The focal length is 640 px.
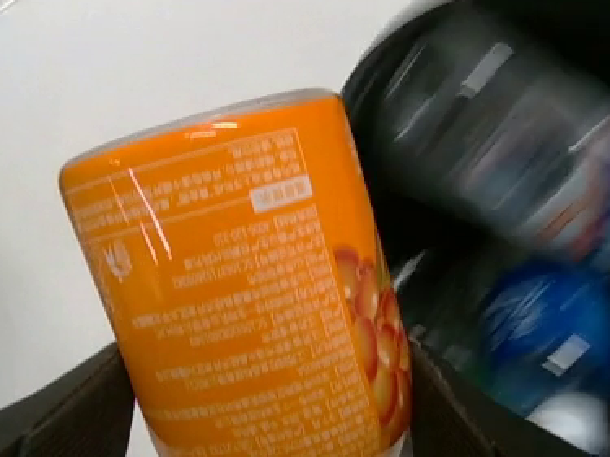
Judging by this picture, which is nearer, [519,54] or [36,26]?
[519,54]

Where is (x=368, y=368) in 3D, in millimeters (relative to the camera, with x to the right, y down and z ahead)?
(12, 27, 120)

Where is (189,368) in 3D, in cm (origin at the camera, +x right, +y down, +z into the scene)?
(-2.1, 2.5, 11.4)

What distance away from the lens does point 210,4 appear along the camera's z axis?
661 mm

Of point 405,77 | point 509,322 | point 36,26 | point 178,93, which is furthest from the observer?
point 36,26

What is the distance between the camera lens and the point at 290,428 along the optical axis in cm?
11.4

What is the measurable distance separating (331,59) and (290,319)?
0.544m

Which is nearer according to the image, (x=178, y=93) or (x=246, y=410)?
(x=246, y=410)

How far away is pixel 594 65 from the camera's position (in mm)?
332

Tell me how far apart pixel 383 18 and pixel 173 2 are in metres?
0.212

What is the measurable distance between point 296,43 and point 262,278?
55.7 centimetres

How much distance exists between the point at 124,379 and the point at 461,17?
242mm

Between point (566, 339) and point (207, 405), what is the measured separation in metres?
0.252

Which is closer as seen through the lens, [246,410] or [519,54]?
[246,410]

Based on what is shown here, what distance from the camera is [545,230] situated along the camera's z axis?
0.303 meters

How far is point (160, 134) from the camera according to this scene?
0.109 meters

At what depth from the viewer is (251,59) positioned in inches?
24.77

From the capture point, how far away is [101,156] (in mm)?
111

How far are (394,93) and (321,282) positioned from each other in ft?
0.692

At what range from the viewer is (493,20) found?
31.1 centimetres

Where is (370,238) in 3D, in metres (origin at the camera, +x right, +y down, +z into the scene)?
(0.013, 0.002, 0.126)

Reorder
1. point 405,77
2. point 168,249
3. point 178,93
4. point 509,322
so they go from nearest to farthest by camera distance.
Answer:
1. point 168,249
2. point 405,77
3. point 509,322
4. point 178,93

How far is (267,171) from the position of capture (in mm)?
111
